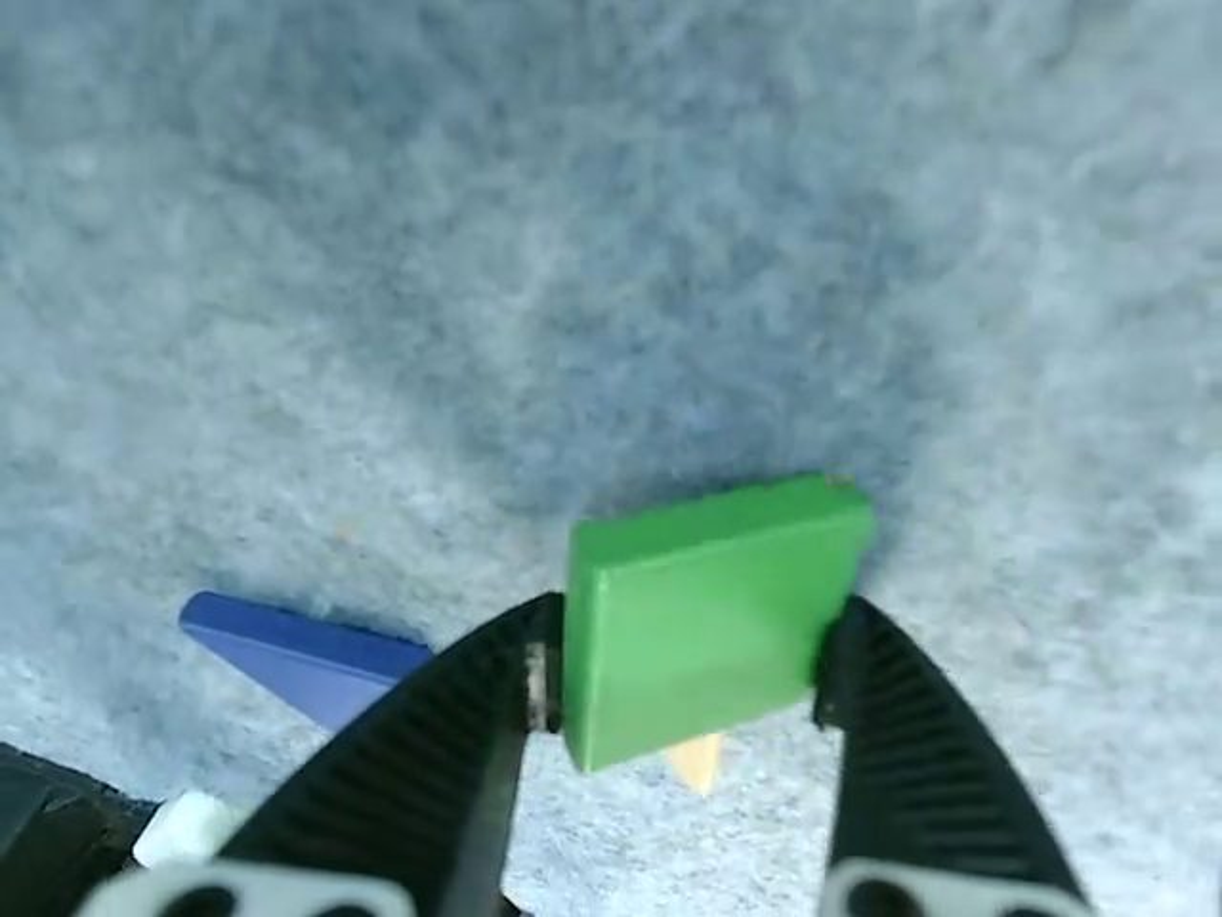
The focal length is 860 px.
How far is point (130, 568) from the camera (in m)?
0.167
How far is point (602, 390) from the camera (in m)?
0.105
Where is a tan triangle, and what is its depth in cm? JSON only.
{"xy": [694, 759], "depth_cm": 16.0}
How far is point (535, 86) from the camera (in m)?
0.081
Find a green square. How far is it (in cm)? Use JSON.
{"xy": [701, 602], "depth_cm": 9.9}
